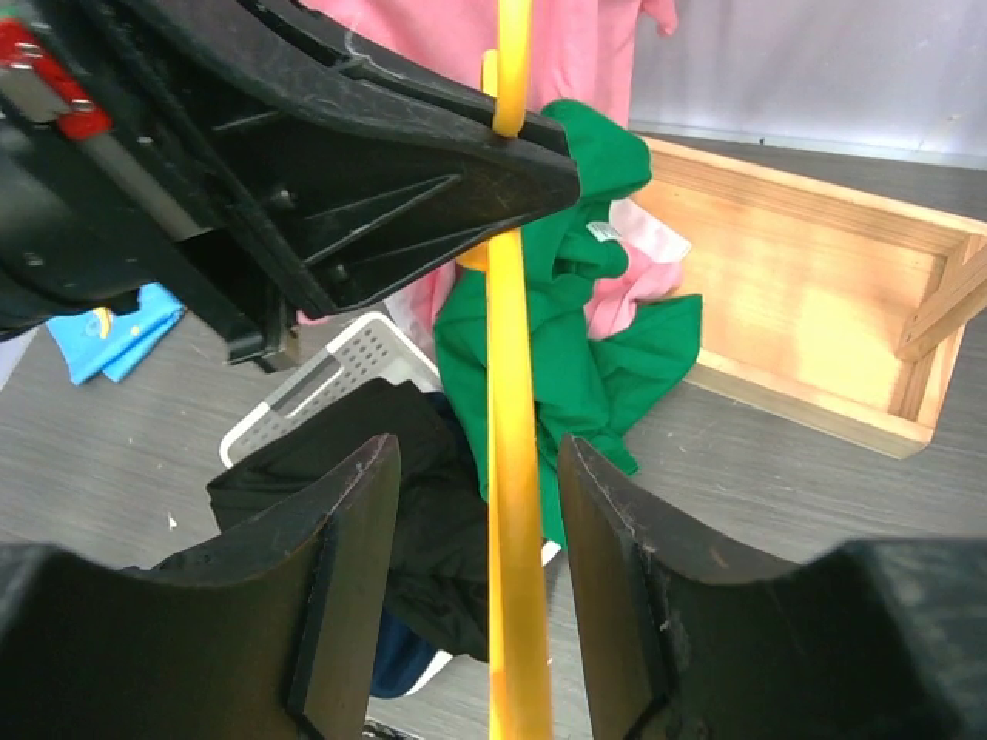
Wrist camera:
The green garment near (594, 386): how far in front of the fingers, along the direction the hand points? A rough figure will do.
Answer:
To be level with the green garment near (594, 386), the gripper must still advance 0.26 m.
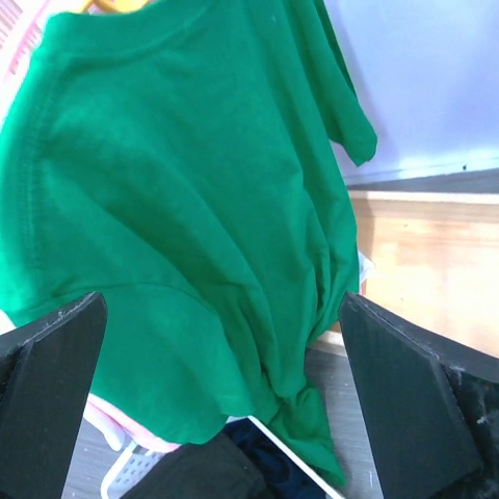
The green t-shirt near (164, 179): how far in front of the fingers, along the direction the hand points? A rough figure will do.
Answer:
To be level with the green t-shirt near (164, 179), the gripper must still advance 0.12 m.
